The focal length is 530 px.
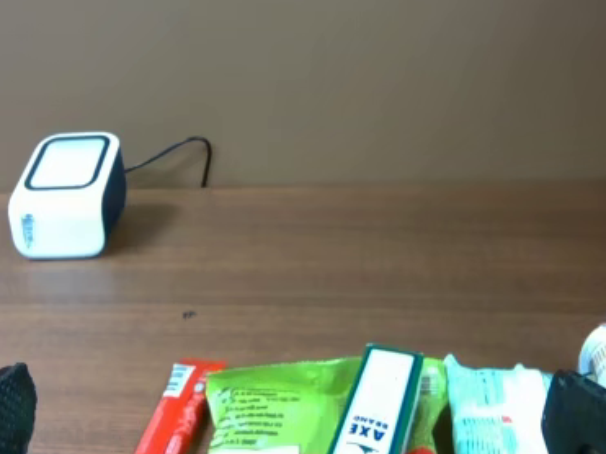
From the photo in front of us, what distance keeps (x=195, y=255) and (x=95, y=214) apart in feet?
0.322

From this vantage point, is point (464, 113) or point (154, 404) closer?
point (154, 404)

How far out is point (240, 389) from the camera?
12.14 inches

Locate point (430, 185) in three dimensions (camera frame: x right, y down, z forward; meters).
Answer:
(0.148, -0.049, 0.618)

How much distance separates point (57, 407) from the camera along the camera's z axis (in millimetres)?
341

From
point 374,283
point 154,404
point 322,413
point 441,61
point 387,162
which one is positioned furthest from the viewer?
point 387,162

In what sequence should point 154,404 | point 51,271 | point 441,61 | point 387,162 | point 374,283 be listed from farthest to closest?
1. point 387,162
2. point 441,61
3. point 51,271
4. point 374,283
5. point 154,404

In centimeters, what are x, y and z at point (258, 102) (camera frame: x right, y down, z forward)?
(-5.0, -14.0, 58.7)

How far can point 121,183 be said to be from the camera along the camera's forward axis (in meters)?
0.550

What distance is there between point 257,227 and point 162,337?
17.7 centimetres

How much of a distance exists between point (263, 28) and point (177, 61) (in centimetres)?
10.2

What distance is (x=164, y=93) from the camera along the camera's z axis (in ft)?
1.923

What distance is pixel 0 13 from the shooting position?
1.796 ft

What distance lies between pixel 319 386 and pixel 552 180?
443mm

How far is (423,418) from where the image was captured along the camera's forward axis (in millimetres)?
287

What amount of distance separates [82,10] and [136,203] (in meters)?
0.215

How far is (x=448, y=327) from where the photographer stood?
40.0cm

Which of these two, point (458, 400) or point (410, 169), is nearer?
point (458, 400)

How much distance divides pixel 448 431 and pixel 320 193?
339mm

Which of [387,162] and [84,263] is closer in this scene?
[84,263]

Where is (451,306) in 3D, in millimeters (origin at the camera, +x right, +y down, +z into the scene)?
(116, 61, 421)

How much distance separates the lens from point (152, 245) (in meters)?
0.518

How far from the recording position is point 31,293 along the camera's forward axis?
0.453 meters
